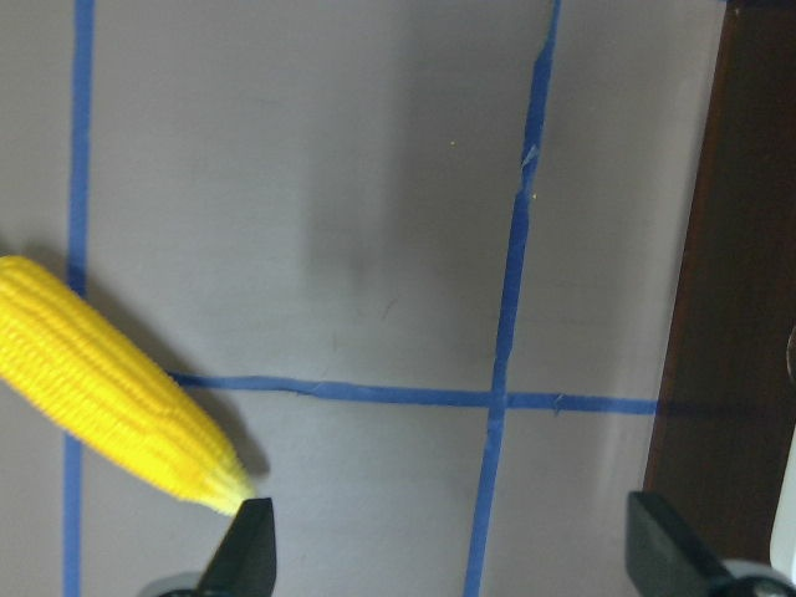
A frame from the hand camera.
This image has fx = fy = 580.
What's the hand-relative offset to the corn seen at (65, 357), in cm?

17.6 cm to the left / 1.6 cm up / 12.0 cm forward

